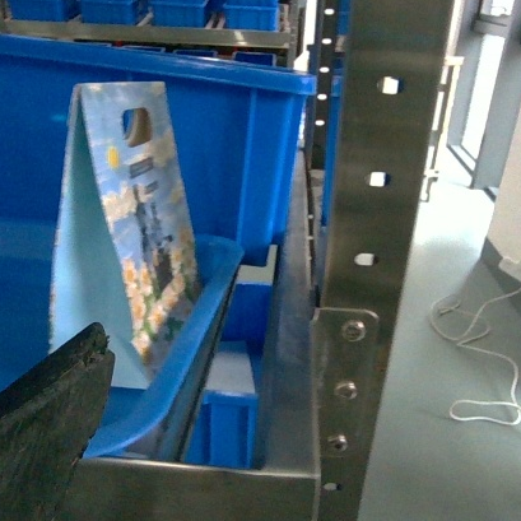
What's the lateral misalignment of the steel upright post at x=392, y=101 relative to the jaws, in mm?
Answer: 46 mm to the right
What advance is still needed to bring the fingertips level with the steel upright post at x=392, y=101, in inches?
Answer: Roughly 7.0 in
